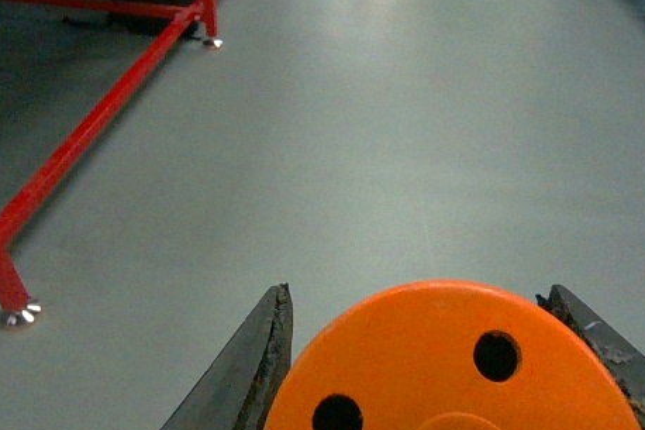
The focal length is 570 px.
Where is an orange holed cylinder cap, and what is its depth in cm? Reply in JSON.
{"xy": [435, 377], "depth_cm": 6.5}
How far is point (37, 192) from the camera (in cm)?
138.4
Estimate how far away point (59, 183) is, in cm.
162.9
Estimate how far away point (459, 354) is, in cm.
6.6
